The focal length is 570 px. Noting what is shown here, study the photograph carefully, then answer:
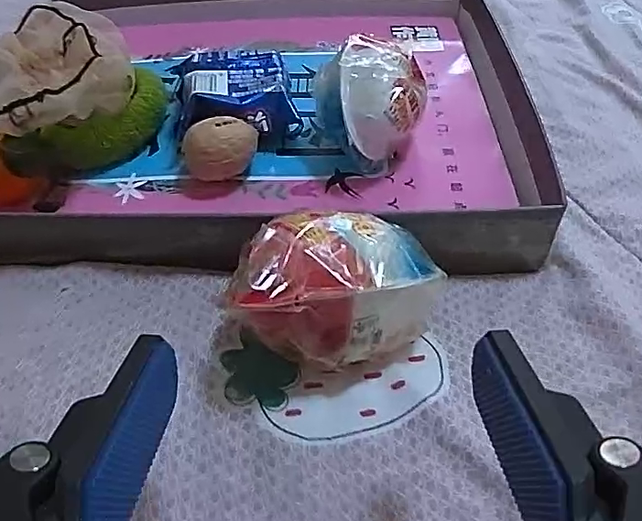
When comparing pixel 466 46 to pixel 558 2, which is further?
pixel 558 2

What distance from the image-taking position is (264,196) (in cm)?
25.0

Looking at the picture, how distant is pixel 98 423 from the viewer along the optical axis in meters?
0.09

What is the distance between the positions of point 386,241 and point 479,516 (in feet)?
0.30

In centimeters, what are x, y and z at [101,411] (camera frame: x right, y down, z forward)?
(-3.8, 2.7, 9.1)

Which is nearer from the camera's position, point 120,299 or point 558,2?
point 120,299

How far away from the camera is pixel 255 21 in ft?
1.17

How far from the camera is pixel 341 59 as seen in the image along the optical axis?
236mm

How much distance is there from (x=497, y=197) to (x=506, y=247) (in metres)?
0.04

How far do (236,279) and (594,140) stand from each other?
8.37 inches

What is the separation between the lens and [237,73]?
26.9 centimetres

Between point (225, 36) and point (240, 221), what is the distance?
0.20 m

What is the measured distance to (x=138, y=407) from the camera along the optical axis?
0.10 m

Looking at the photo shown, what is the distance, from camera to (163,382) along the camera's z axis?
114mm

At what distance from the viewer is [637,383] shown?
176 mm

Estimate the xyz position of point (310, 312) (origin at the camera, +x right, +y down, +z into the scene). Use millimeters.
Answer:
(-3, 15, 158)

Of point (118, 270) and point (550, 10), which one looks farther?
point (550, 10)

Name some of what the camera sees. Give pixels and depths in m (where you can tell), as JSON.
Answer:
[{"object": "wrinkled walnut", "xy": [222, 148], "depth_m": 0.237}, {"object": "smooth orange fruit", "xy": [0, 176], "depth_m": 0.233}, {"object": "clear-and-blue plastic capsule", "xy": [380, 107]}, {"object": "crumpled beige cloth bag", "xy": [50, 84], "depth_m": 0.230}, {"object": "blue foil packet", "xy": [233, 93], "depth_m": 0.260}]
